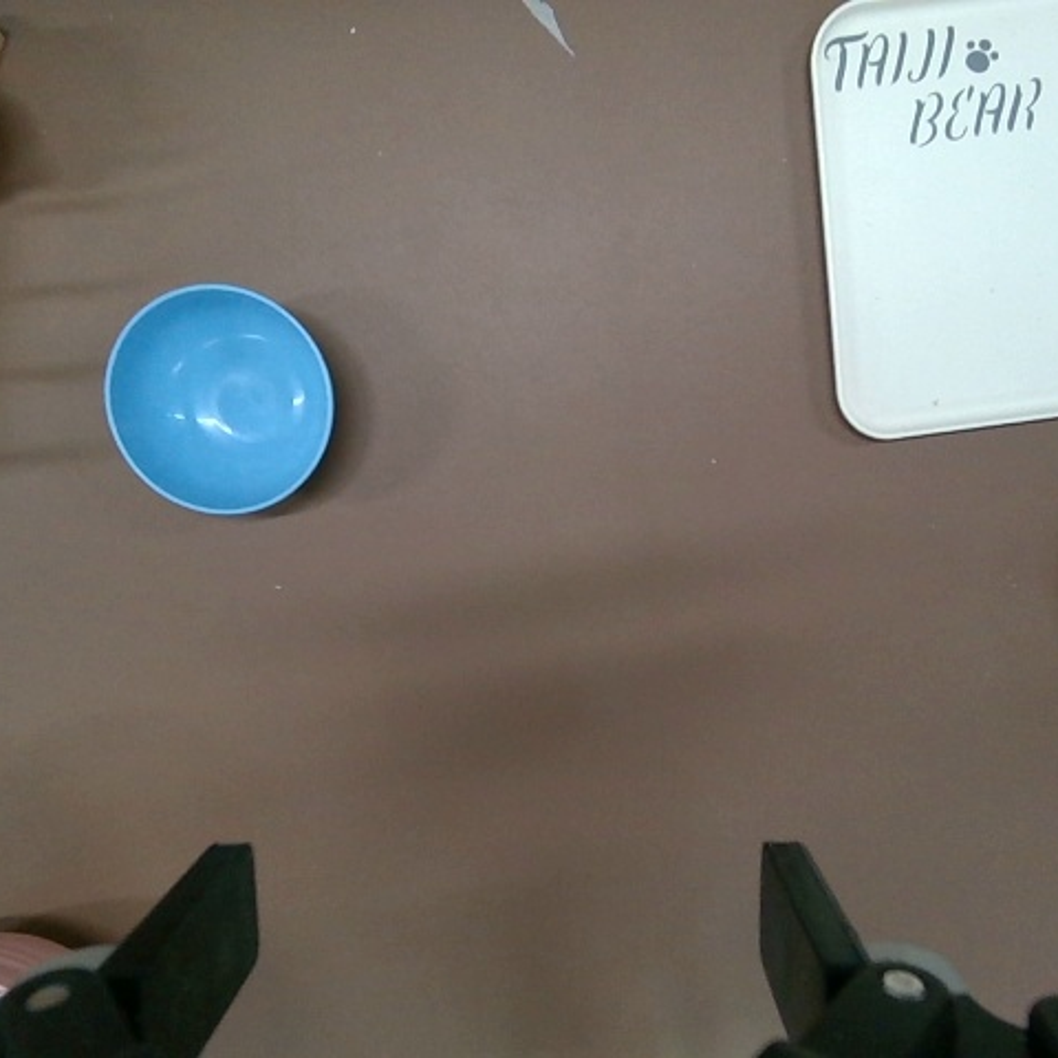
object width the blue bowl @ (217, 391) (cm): 13.2
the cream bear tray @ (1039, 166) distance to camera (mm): 529
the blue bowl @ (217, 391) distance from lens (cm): 53.7
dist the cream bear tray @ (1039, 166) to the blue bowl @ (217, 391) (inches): 21.0
